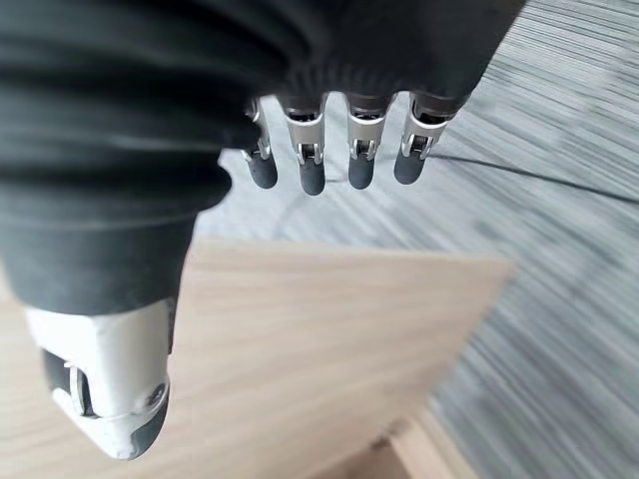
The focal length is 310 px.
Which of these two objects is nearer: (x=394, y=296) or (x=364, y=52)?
(x=364, y=52)

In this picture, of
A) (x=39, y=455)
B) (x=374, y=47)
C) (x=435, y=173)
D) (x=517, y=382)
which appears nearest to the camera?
(x=374, y=47)

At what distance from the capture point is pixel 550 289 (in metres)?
0.574

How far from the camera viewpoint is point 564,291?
0.558 metres

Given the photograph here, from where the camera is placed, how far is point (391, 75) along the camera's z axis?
0.242 ft

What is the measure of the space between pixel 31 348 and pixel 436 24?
264mm

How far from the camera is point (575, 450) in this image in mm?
535

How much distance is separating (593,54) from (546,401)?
62.7cm

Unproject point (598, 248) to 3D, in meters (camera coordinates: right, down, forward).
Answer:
(0.496, -0.010, 0.525)

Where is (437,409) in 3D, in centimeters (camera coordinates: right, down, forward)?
(31.4, 36.3, 73.8)

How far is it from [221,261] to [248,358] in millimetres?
120

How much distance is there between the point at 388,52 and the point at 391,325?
1.343 ft

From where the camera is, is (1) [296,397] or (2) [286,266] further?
(1) [296,397]

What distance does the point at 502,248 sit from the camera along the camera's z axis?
636 mm

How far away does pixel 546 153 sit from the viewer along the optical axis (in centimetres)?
58.3

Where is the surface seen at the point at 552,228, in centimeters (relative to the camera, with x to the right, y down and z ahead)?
(45.6, -4.9, 57.6)

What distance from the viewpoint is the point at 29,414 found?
22.0cm

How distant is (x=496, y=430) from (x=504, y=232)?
403mm

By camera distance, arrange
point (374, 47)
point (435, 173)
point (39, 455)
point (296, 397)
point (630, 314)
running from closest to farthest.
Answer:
point (374, 47) → point (39, 455) → point (296, 397) → point (630, 314) → point (435, 173)

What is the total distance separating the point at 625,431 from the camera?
19.11 inches

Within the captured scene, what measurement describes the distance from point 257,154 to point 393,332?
0.375m

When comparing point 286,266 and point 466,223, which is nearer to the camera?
point 286,266

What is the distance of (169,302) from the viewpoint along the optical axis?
0.065 m
